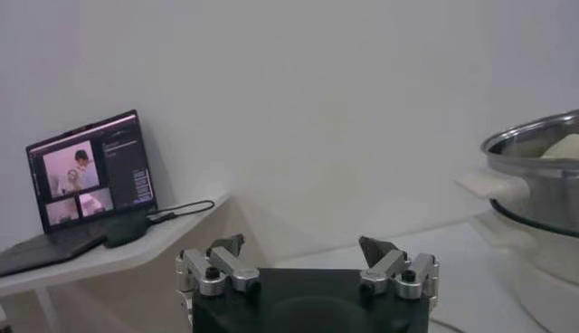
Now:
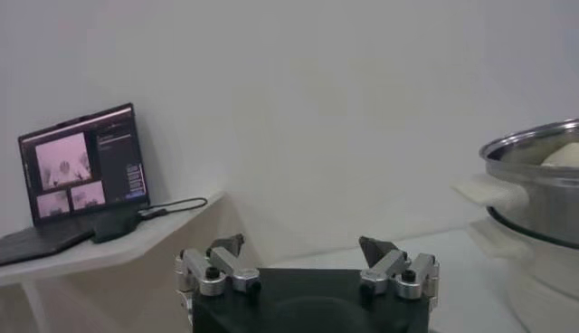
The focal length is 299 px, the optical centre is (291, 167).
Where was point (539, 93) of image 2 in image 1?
[538, 85]
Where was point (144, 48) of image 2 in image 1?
[146, 55]
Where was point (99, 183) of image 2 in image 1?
[107, 189]
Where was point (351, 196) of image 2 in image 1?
[355, 194]
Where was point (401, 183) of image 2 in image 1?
[404, 179]
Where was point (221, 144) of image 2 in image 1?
[225, 147]
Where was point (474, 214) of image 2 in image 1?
[477, 206]
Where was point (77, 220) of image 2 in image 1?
[87, 226]
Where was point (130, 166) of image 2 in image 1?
[137, 172]
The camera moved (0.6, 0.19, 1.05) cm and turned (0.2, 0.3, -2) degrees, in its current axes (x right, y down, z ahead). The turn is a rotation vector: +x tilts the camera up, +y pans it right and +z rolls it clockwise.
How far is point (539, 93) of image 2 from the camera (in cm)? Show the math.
Match in image 1: (538, 85)
Lens distortion: small
With the camera's turn undone = (538, 85) rotated by (-0.2, -0.3, 2) degrees = (538, 95)
Parallax in y = 95 - 93 = 2 px, too small to triangulate
Depth ≈ 58.2 cm
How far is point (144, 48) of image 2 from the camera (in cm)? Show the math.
Match in image 1: (146, 55)
Lens distortion: small
With the camera's turn undone = (146, 55) rotated by (-0.2, -0.3, 2) degrees = (148, 51)
Parallax in x = 148 - 144 = 4 px, too small to triangulate
Depth ≈ 70.6 cm
